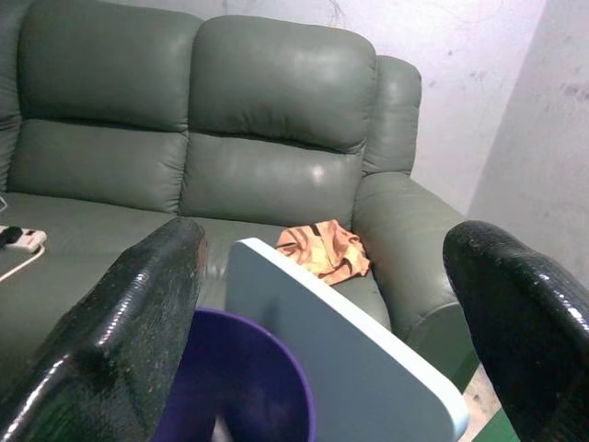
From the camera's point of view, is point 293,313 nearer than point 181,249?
No

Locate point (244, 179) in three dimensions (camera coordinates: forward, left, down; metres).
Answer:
(1.051, 0.138, -0.108)

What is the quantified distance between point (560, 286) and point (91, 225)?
1017mm

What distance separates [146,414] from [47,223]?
101.9 cm

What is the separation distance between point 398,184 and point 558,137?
1.513 feet

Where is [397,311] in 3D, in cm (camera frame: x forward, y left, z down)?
(72.9, -20.3, 18.4)

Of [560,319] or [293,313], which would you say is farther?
[293,313]

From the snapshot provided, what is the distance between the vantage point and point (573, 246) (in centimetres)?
92.6

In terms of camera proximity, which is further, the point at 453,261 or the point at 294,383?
the point at 294,383

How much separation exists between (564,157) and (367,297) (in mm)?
695

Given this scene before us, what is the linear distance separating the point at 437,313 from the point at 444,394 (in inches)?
13.17

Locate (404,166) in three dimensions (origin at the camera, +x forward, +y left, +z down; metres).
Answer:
(1.129, -0.337, -0.156)

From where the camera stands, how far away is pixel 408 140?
1131 millimetres

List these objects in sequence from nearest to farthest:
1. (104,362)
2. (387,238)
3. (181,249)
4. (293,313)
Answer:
1. (104,362)
2. (181,249)
3. (293,313)
4. (387,238)

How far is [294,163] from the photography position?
3.516ft

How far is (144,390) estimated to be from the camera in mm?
66

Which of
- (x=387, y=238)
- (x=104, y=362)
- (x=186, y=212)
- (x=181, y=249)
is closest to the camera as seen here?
(x=104, y=362)

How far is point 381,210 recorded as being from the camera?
95.0 cm

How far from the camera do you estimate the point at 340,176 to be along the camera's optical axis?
108.1cm

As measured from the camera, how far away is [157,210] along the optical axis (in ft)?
3.52

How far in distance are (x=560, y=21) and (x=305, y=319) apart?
1207 mm

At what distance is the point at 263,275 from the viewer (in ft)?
1.75

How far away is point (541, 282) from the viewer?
6.6 centimetres
